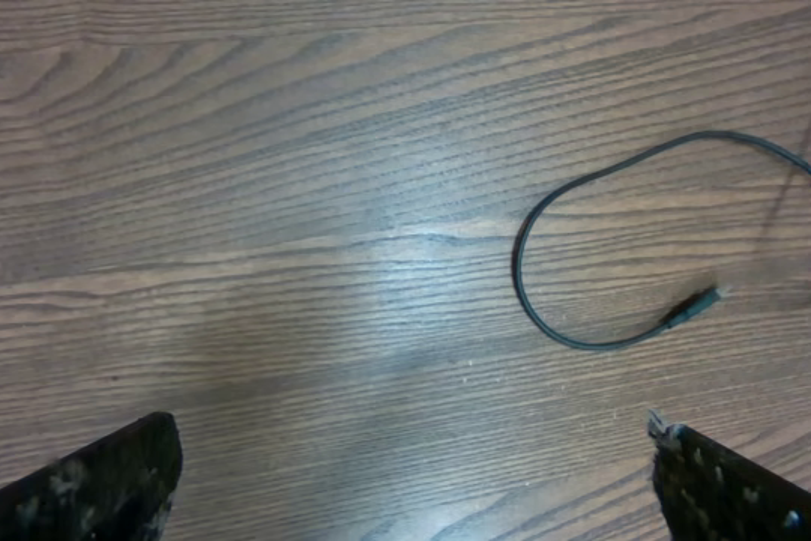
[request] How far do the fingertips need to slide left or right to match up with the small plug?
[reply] 18.1 centimeters to the right.
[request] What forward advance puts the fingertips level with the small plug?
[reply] Approximately 20.3 centimeters.
